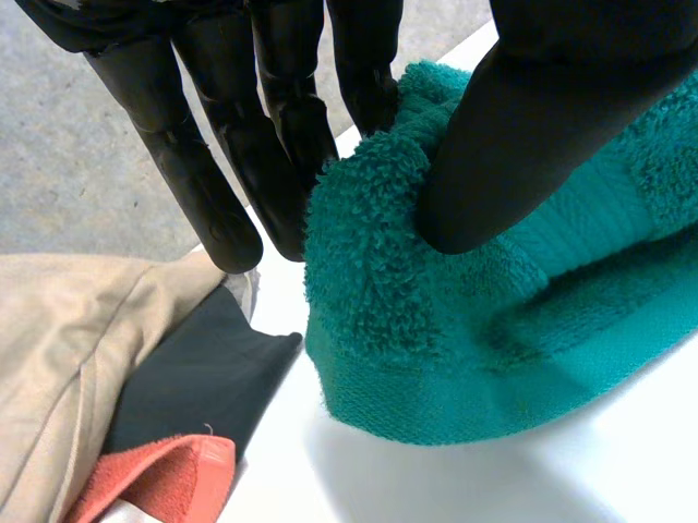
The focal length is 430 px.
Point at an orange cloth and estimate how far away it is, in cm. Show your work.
Location: (165, 474)
Edge pixels: (91, 478), (233, 478)
Size in the image = 233 − 91 = 142 px
Real size ≈ 6.8 cm
Depth = focal length × real size / size in the image = 430 × 6.8 / 142 = 20.6 cm
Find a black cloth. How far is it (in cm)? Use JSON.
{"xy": [197, 372], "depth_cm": 25.0}
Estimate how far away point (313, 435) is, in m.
0.209
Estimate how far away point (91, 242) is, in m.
0.588
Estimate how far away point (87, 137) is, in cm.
55.9
